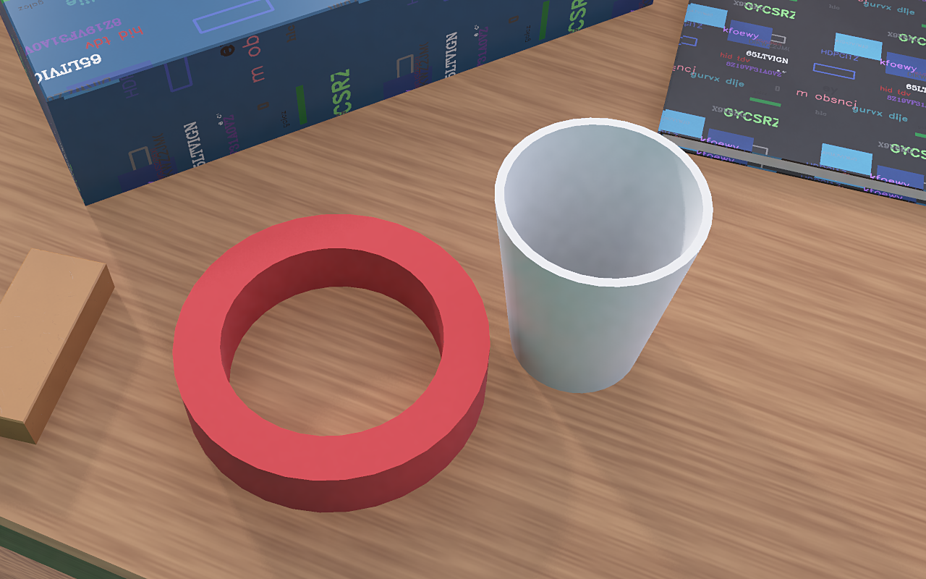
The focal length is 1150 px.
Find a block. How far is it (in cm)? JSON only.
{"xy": [45, 335], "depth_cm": 39.8}
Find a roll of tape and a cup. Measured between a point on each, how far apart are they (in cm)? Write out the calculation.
Roll of tape: pixel (302, 269), depth: about 41.9 cm
Cup: pixel (597, 229), depth: about 41.0 cm
Difference in the image plane: about 10.8 cm
Depth difference = 41.9 - 41.0 = 0.9 cm
Distance = sqrt(difference in the image plane^2 + depth difference^2) = sqrt(10.8^2 + 0.9^2) = 10.8 cm
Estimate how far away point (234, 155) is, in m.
0.469
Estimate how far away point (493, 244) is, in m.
0.447
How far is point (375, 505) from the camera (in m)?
0.381
